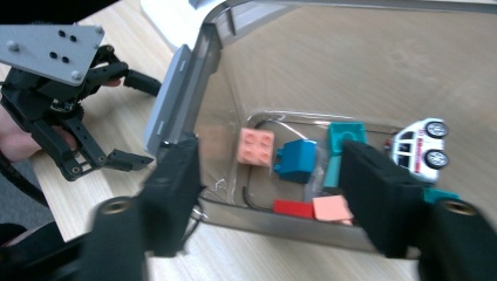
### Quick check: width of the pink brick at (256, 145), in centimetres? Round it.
around 4 centimetres

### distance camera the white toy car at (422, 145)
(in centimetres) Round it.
around 21 centimetres

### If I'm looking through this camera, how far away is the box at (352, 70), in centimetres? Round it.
around 23 centimetres

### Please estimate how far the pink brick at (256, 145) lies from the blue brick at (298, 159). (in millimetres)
around 44 millimetres

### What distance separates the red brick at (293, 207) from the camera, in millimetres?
around 206 millimetres

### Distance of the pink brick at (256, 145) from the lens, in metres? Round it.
around 0.25 metres

